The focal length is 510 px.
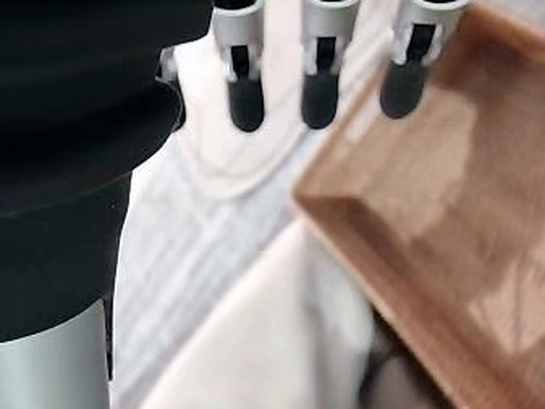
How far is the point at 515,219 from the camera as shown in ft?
1.788

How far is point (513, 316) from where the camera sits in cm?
51.8

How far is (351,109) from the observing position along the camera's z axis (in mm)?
581

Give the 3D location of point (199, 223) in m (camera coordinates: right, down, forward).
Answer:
(-0.160, 0.044, 1.119)

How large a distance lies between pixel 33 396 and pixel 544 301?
53.9 cm

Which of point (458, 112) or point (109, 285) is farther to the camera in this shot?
point (458, 112)

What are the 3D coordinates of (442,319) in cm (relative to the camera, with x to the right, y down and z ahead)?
(18.4, 12.5, 54.9)

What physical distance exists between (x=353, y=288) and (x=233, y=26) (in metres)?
0.435

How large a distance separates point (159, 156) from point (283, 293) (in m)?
0.855

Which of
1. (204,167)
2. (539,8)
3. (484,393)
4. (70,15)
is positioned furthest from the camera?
(204,167)

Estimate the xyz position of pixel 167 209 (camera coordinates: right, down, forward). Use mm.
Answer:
(-255, 12, 1227)

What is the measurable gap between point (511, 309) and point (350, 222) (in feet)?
0.688

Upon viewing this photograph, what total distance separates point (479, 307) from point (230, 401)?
0.928 feet

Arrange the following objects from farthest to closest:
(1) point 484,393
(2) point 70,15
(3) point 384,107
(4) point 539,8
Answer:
(4) point 539,8 → (1) point 484,393 → (3) point 384,107 → (2) point 70,15

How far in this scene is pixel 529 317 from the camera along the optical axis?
509mm

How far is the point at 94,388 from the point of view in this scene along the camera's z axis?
0.234ft

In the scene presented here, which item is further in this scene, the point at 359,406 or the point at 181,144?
the point at 181,144

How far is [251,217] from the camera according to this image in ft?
3.294

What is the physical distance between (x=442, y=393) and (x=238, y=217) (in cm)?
61.9

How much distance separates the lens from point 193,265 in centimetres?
110.8

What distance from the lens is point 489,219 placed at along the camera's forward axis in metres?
0.561

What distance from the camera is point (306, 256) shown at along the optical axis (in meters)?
0.570
